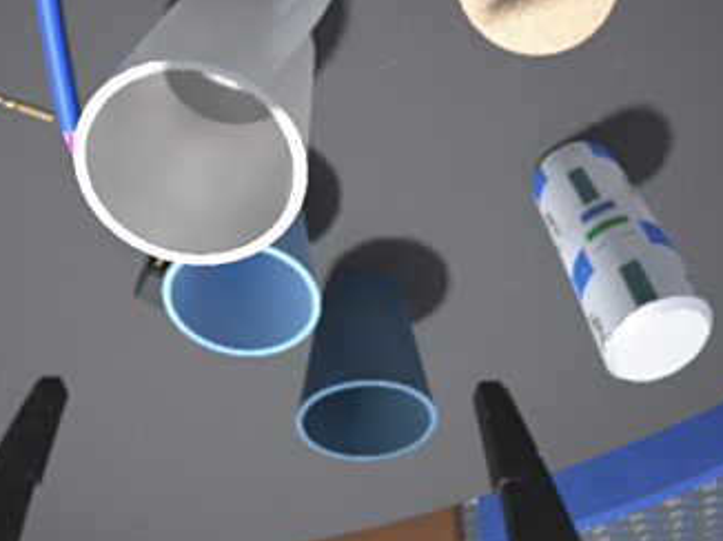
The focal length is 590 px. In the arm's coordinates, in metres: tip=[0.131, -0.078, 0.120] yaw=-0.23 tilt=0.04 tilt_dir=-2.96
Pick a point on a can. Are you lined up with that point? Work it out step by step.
Can: pixel (619, 264)
Where the gripper would land: (300, 81)
Error right in the picture: about 0.141 m
Error up in the picture: about -0.034 m
Picture right, in the arm's axes = (cos(yaw), sin(yaw)) = (cos(-0.23), sin(-0.23)) = (0.974, -0.228)
Picture up, in the arm's axes = (-sin(yaw), cos(yaw)) = (0.228, 0.974)
Move = error right * picture right + error up * picture up = 0.141 * (0.974, -0.228) + (-0.034) * (0.228, 0.974) = (0.130, -0.065) m
New position = tip + move = (0.131, -0.078) + (0.130, -0.065) = (0.261, -0.143) m
Length of the move = sqrt(0.130^2 + (-0.065)^2) = 0.145 m
Lined up (within 0.02 m)? 0.145 >= 0.02, so no
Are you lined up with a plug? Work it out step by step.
Plug: pixel (154, 280)
Where the gripper would land: (300, 81)
Error right in the picture: about -0.089 m
Error up in the picture: about -0.116 m
Picture right, in the arm's axes = (cos(yaw), sin(yaw)) = (cos(-0.23), sin(-0.23)) = (0.974, -0.228)
Picture up, in the arm's axes = (-sin(yaw), cos(yaw)) = (0.228, 0.974)
Move = error right * picture right + error up * picture up = -0.089 * (0.974, -0.228) + (-0.116) * (0.228, 0.974) = (-0.113, -0.093) m
New position = tip + move = (0.131, -0.078) + (-0.113, -0.093) = (0.018, -0.171) m
Length of the move = sqrt((-0.113)^2 + (-0.093)^2) = 0.146 m
Lined up (within 0.02 m)? 0.146 >= 0.02, so no
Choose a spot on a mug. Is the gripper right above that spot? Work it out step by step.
Mug: pixel (207, 131)
Where the gripper would land: (300, 81)
Error right in the picture: about -0.047 m
Error up in the picture: about -0.022 m
Picture right, in the arm's axes = (cos(yaw), sin(yaw)) = (cos(-0.23), sin(-0.23)) = (0.974, -0.228)
Picture up, in the arm's axes = (-sin(yaw), cos(yaw)) = (0.228, 0.974)
Move = error right * picture right + error up * picture up = -0.047 * (0.974, -0.228) + (-0.022) * (0.228, 0.974) = (-0.051, -0.011) m
New position = tip + move = (0.131, -0.078) + (-0.051, -0.011) = (0.080, -0.089) m
Length of the move = sqrt((-0.051)^2 + (-0.011)^2) = 0.052 m
Lined up (within 0.02 m)? 0.052 >= 0.02, so no
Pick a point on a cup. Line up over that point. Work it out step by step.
Cup: pixel (249, 295)
Where the gripper would land: (300, 81)
Error right in the picture: about -0.028 m
Error up in the picture: about -0.116 m
Picture right, in the arm's axes = (cos(yaw), sin(yaw)) = (cos(-0.23), sin(-0.23)) = (0.974, -0.228)
Picture up, in the arm's axes = (-sin(yaw), cos(yaw)) = (0.228, 0.974)
Move = error right * picture right + error up * picture up = -0.028 * (0.974, -0.228) + (-0.116) * (0.228, 0.974) = (-0.054, -0.107) m
New position = tip + move = (0.131, -0.078) + (-0.054, -0.107) = (0.077, -0.185) m
Length of the move = sqrt((-0.054)^2 + (-0.107)^2) = 0.120 m
Already lined up (within 0.02 m)? 0.120 >= 0.02, so no
